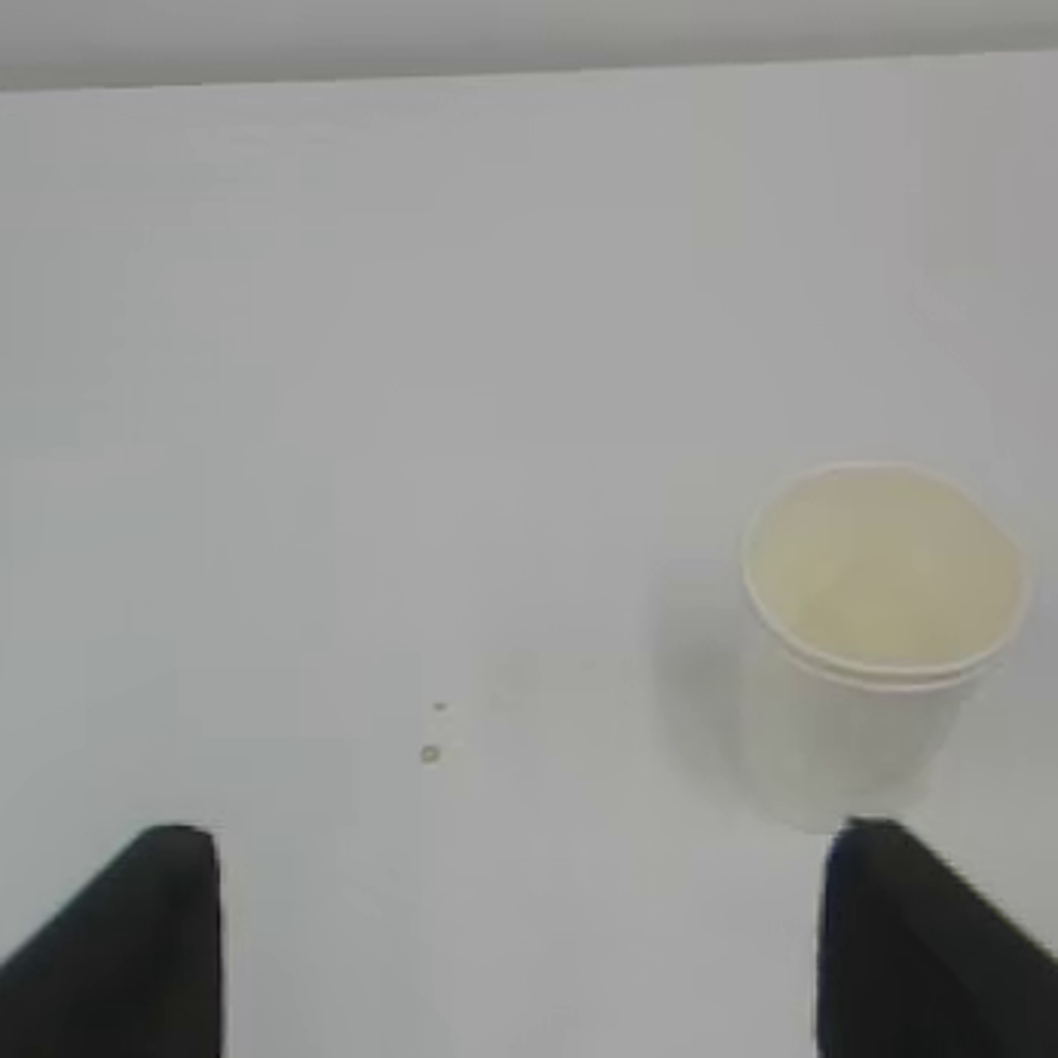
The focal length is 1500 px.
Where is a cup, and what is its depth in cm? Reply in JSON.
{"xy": [885, 582], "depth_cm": 43.0}
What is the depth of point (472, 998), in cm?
39.4
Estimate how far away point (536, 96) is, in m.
0.690
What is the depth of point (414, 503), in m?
0.517
